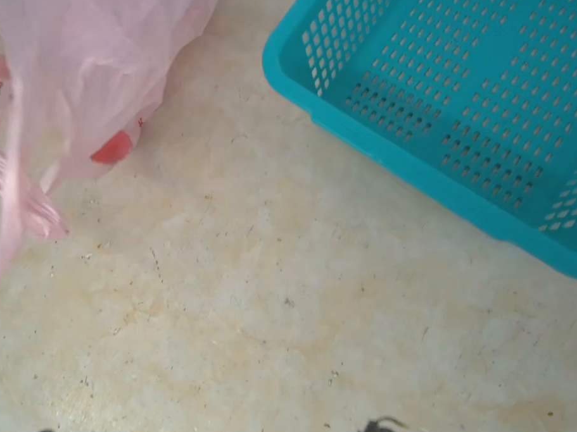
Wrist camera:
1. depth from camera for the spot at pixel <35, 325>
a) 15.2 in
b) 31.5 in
a) 15.2 in
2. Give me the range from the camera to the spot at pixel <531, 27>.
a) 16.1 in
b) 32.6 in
a) 16.1 in
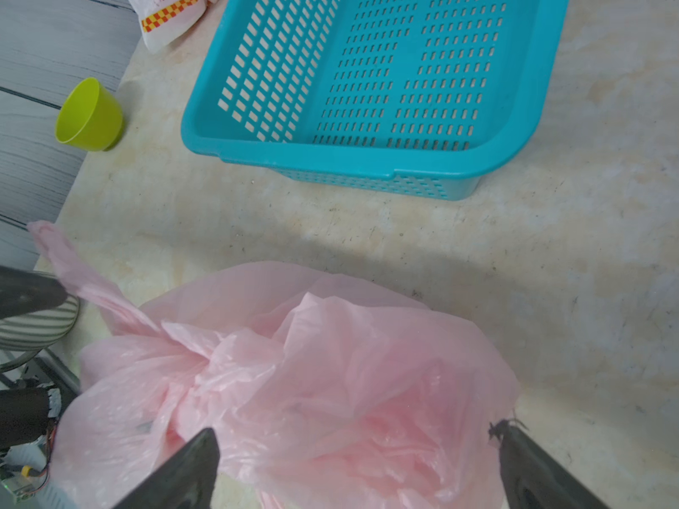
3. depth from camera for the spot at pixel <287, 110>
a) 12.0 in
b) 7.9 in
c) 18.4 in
a) 12.0 in
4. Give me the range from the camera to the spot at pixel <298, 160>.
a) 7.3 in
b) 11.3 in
a) 7.3 in
